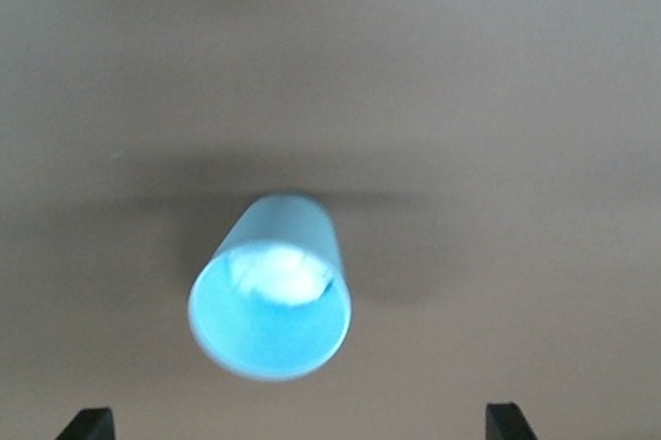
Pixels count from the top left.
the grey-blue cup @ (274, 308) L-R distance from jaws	left: 2.7 cm
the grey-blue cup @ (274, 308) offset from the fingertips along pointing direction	19.1 cm
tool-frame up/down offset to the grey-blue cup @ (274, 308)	down: 3.3 cm
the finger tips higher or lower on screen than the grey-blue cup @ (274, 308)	lower
